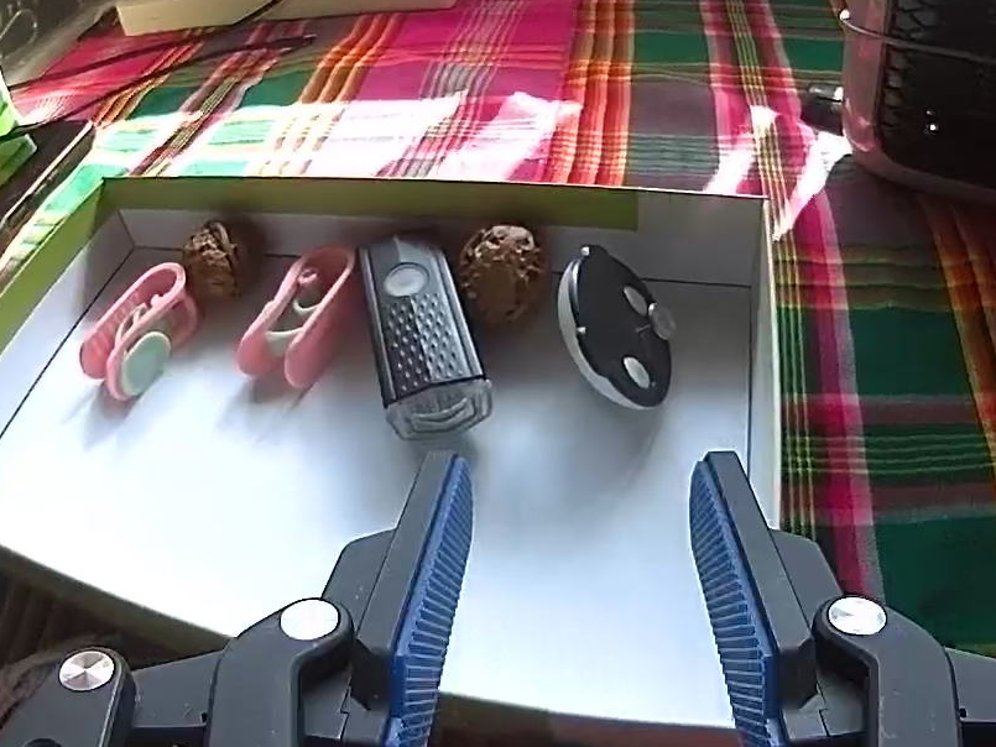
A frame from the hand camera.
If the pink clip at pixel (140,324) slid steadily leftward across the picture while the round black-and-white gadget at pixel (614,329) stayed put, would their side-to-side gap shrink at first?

No

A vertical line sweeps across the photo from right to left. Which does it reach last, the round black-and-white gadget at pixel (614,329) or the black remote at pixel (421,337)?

The black remote

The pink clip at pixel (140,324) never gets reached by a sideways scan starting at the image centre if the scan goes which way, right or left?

Right

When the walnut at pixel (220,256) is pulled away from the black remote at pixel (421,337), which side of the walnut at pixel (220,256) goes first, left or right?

Left

